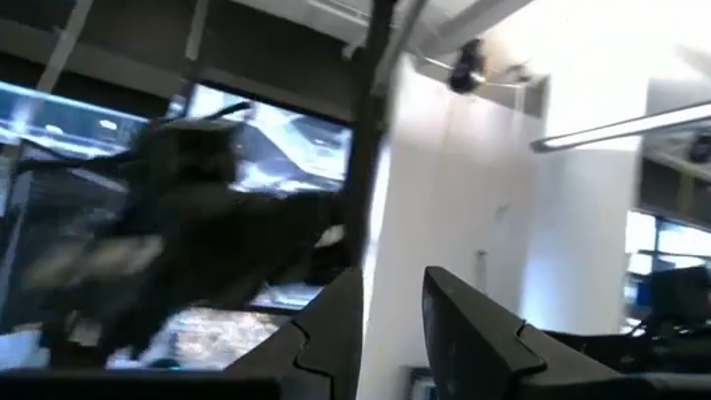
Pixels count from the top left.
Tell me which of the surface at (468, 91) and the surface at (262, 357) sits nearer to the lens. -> The surface at (262, 357).
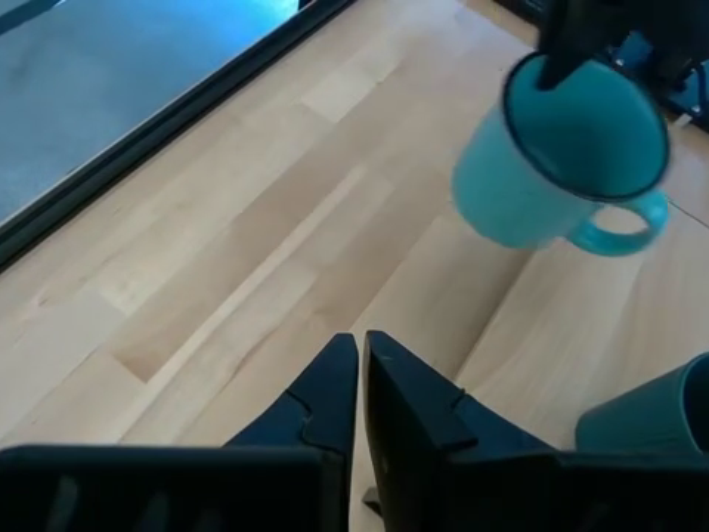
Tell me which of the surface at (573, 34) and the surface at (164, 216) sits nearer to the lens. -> The surface at (573, 34).
